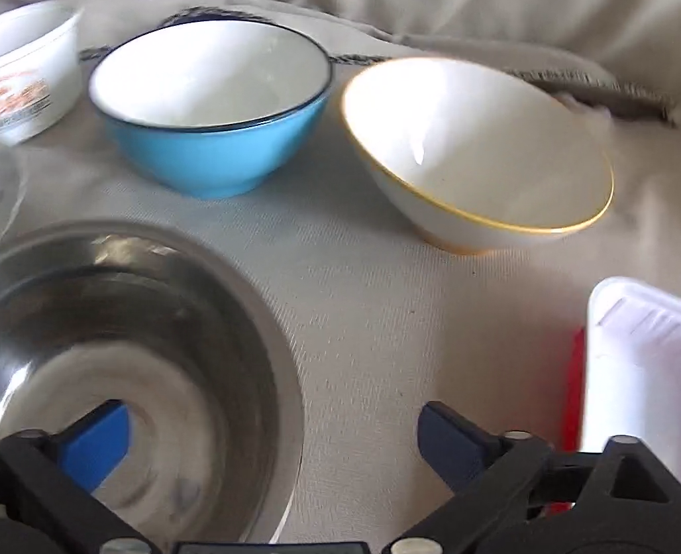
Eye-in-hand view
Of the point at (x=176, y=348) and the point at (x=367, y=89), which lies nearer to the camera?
the point at (x=176, y=348)
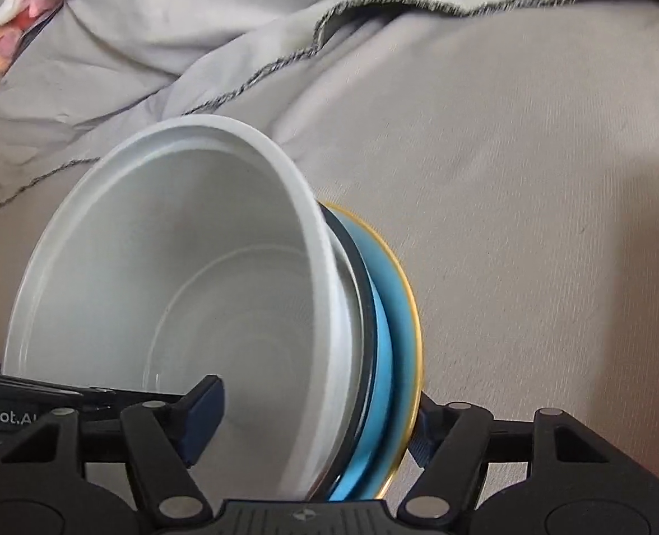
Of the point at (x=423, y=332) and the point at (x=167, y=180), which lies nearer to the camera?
the point at (x=167, y=180)
